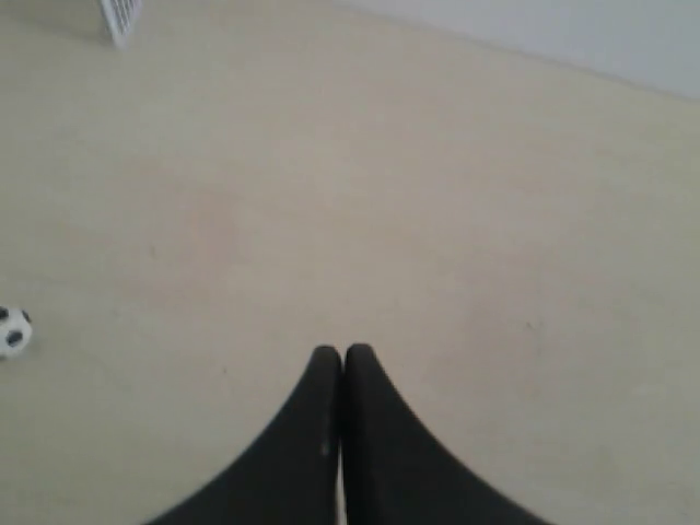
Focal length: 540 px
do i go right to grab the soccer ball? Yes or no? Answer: No
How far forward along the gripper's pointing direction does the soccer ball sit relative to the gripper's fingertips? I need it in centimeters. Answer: 21.6
